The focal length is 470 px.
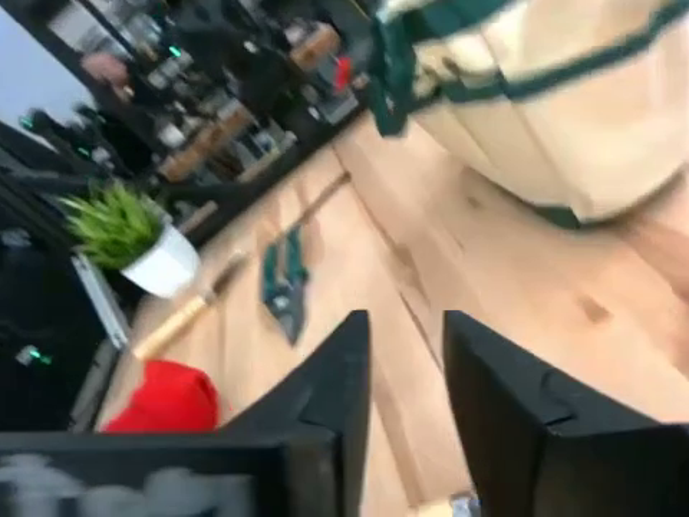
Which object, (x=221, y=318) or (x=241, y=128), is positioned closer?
(x=221, y=318)

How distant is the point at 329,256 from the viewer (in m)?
0.44

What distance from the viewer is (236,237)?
644mm

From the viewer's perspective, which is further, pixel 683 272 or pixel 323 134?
pixel 323 134

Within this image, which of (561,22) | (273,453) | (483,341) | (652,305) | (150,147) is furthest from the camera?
(150,147)

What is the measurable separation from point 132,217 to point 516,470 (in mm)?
597

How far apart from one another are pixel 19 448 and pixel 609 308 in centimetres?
23.7

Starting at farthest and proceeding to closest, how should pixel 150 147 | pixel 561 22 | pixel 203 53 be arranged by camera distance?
pixel 150 147 → pixel 203 53 → pixel 561 22

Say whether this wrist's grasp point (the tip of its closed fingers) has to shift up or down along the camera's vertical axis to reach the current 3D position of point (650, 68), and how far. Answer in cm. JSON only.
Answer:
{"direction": "up", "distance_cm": 9.9}

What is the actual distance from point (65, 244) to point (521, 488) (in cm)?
73.4

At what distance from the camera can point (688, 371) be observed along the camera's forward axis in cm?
17.6

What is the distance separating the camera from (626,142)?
0.21 m

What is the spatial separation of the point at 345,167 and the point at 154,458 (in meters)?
0.55

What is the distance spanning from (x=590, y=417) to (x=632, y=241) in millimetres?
212

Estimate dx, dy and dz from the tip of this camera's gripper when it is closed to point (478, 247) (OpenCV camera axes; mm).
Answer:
(74, -25, 202)

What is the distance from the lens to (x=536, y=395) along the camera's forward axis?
0.215ft

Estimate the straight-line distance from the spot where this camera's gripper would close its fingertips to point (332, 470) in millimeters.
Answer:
59

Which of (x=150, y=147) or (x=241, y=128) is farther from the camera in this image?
(x=150, y=147)

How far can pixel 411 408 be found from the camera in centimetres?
25.5

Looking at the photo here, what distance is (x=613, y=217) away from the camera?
25.1cm

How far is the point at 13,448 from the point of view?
3.4cm

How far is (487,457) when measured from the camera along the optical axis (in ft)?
0.26

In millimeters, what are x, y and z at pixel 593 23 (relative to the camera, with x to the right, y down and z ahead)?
(98, -93, 177)

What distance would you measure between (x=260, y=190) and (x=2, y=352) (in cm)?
48.9

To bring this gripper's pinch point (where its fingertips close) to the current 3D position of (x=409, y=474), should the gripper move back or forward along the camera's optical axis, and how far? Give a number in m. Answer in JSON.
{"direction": "forward", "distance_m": 0.119}

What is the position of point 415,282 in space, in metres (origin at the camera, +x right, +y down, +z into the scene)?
(0.051, 0.017, 0.329)

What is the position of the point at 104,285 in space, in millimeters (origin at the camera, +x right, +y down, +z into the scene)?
(-340, 37, 679)
